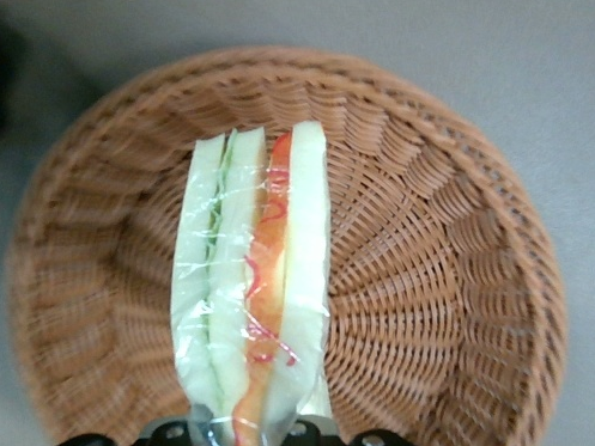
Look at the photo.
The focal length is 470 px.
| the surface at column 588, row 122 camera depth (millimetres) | 246 |
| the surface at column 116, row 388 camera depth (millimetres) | 293 |
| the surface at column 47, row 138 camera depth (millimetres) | 291 |
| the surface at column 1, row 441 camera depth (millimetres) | 343 |
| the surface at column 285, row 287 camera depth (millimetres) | 130 |
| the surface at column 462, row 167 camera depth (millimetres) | 205 |
